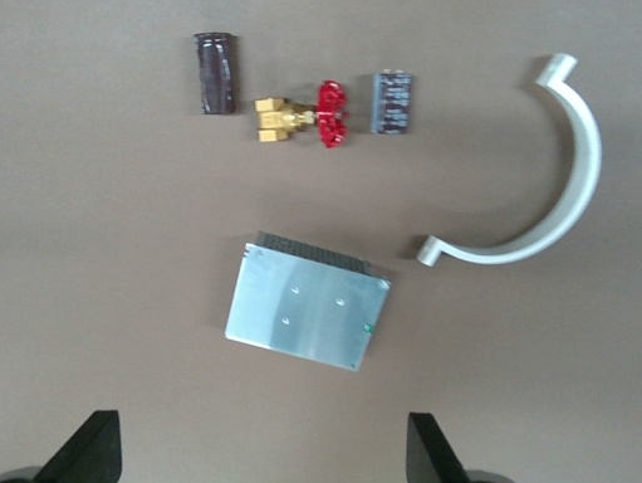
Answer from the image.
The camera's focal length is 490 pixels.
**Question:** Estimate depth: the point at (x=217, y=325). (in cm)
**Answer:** 48.7 centimeters

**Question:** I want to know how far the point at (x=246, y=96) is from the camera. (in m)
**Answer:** 0.414 meters

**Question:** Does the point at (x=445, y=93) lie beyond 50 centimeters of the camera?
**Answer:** No

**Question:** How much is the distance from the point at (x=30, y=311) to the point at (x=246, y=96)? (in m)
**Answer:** 0.313 meters

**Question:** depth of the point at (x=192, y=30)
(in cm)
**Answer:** 39.7 centimeters

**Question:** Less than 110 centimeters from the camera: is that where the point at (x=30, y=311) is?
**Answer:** Yes

